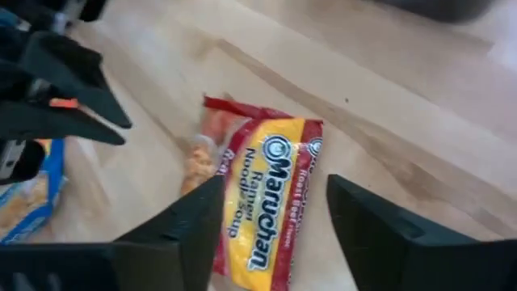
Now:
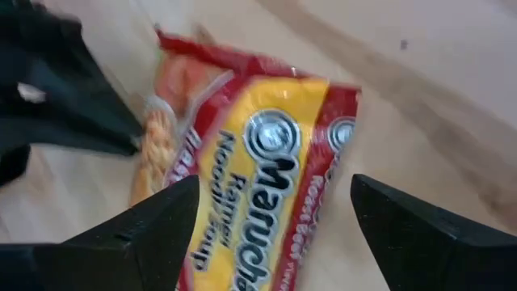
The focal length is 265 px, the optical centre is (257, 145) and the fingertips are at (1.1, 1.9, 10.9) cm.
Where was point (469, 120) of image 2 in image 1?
[384, 137]
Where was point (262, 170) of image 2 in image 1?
[272, 167]
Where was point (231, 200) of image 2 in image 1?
[253, 188]
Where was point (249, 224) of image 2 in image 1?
[265, 200]
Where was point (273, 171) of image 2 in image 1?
[278, 168]
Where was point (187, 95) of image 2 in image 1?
[225, 131]
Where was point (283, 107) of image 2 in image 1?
[281, 133]
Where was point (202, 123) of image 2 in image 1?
[235, 144]
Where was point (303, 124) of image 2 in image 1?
[293, 142]
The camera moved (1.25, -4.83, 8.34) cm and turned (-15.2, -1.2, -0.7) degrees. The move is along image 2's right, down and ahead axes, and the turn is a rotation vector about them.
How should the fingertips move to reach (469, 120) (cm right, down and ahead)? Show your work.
Same point in image 1: (384, 137)
Lens distortion: small
With the camera's turn undone = (384, 137) rotated by (15.2, 1.2, 0.7) degrees = (397, 66)
Parallax in x = 397 - 469 = -72 px
Pixels from centre = 397 - 257 = 140 px
Depth = (focal length × move right - pixels from centre × move ahead) / parallax = (265 × 1.25 - 140 × 8.34) / (-72) = (331.25 - 1167.6) / (-72) = -836.35 / (-72) = 11.6 cm
Right of the camera = (x - centre x) × depth / focal length = (469 - 257) × 11.6 / 265 = 9.3 cm
Down from the camera = (y - centre y) × depth / focal length = (120 - 145) × 11.6 / 265 = -1.1 cm
From the fingertips = (right, down, depth) - fingertips = (9.3, -1.1, 11.6) - (1.1, 1.9, 10.9) = (8.2, -3.0, 0.7) cm
Between the fingers? no
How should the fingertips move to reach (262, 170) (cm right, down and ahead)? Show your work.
Same point in image 1: (272, 167)
Lens distortion: small
With the camera's turn undone = (272, 167) rotated by (15.2, 1.2, 0.7) degrees = (278, 96)
Parallax in y = 96 - 170 = -74 px
Pixels from centre = 96 - 145 = -49 px
Depth = (focal length × move down - pixels from centre × move ahead) / parallax = (265 × (-4.83) - (-49) × 8.34) / (-74) = (-1279.95 - (-408.66)) / (-74) = -871.29 / (-74) = 11.8 cm
Right of the camera = (x - centre x) × depth / focal length = (262 - 257) × 11.8 / 265 = 0.2 cm
Down from the camera = (y - centre y) × depth / focal length = (170 - 145) × 11.8 / 265 = 1.1 cm
From the fingertips = (right, down, depth) - fingertips = (0.2, 1.1, 11.8) - (1.1, 1.9, 10.9) = (-0.9, -0.8, 0.9) cm
Between the fingers? maybe
